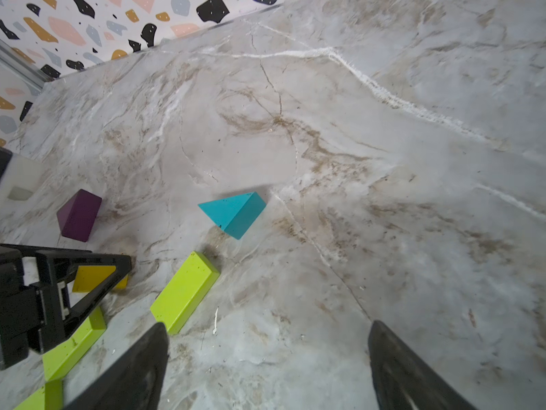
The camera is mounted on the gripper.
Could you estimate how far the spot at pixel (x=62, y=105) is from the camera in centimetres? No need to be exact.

47

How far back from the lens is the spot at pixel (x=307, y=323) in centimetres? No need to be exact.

17

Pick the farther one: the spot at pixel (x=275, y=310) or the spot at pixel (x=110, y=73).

spot at pixel (x=110, y=73)

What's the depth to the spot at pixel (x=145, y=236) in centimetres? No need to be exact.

25

